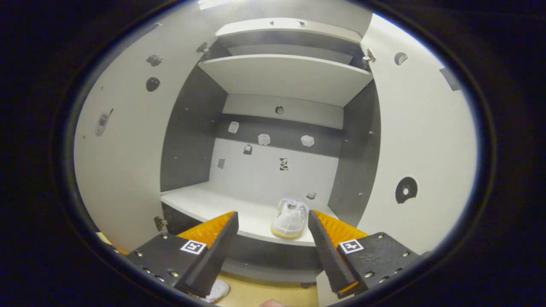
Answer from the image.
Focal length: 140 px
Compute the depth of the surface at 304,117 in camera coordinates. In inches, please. 19.3 inches
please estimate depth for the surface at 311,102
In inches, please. 19.2 inches
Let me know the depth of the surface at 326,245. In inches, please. 3.0 inches
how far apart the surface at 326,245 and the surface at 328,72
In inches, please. 16.0 inches
